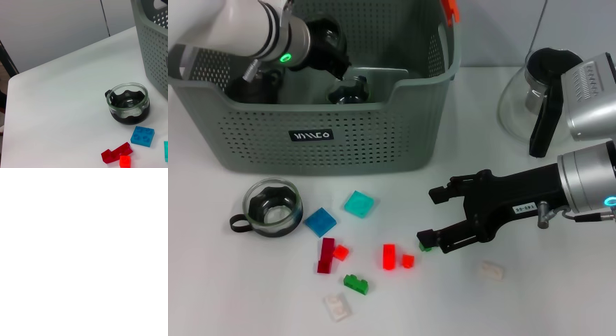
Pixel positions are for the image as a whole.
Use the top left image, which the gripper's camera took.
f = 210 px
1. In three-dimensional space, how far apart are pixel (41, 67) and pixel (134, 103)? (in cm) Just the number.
38.6
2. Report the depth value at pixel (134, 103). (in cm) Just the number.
41.4
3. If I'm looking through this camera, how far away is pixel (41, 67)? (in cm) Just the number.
70.3
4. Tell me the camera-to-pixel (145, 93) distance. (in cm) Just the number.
38.4
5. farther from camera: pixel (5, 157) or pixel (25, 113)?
pixel (25, 113)
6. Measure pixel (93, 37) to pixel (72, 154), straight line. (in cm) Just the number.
54.8
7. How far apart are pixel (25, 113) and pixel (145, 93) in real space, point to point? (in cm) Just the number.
29.6
